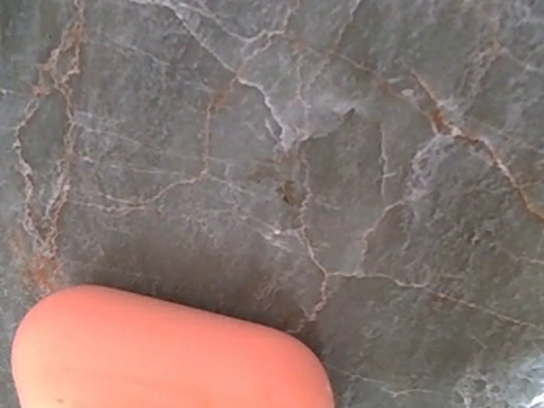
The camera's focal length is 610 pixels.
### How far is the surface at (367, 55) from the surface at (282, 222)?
3.0 cm

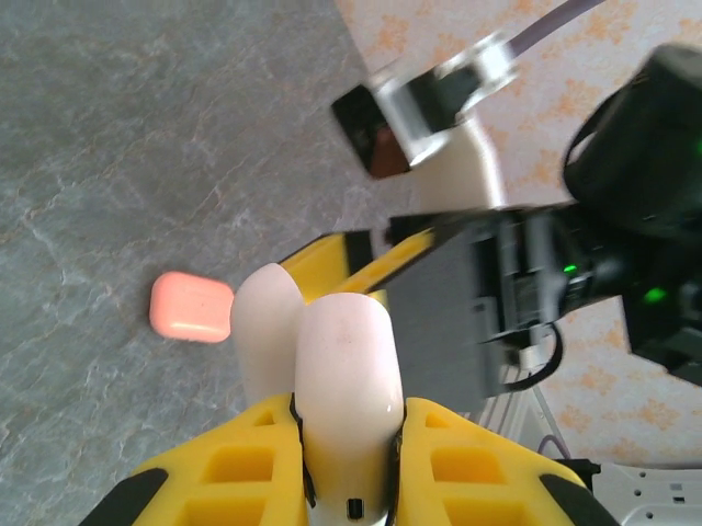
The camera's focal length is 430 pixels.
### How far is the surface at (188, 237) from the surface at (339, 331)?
27.4 cm

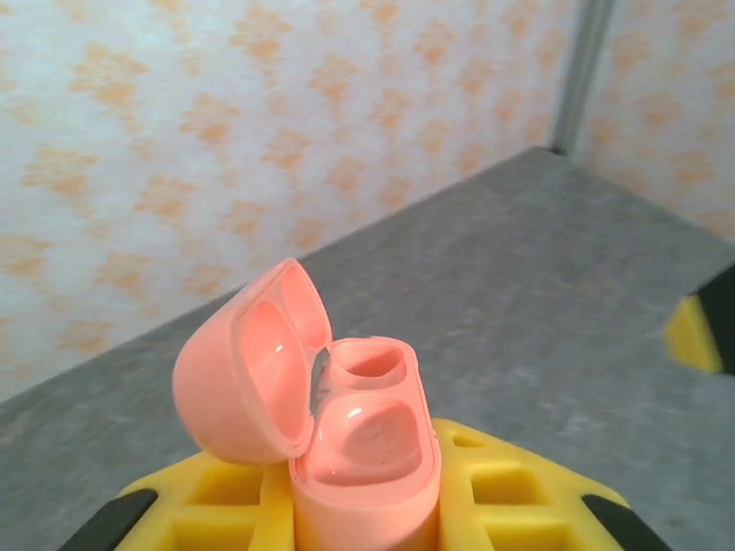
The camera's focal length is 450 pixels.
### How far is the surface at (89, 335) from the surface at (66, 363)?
4.4 cm

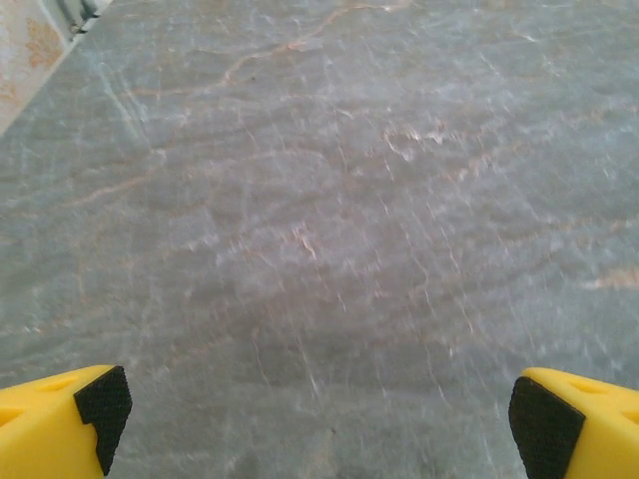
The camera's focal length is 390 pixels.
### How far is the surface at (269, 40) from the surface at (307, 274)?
22.3 cm

